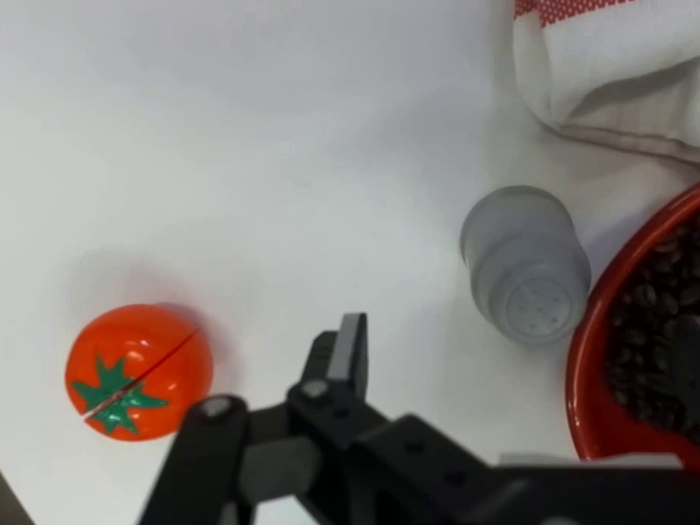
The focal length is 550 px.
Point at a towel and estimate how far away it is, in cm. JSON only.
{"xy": [687, 80], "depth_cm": 18.9}
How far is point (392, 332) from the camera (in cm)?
25.3
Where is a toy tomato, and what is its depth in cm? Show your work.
Location: (139, 358)
Endpoints: (89, 425), (182, 318)
Span in the image = sqrt((182 - 89)**2 + (425 - 318)**2) = 142 px
Physical span ~ 5.7 cm
Depth = focal length * physical span / span in the image = 550 * 5.7 / 142 = 22.1 cm
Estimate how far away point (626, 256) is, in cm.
17.0
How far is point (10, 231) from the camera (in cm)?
25.4
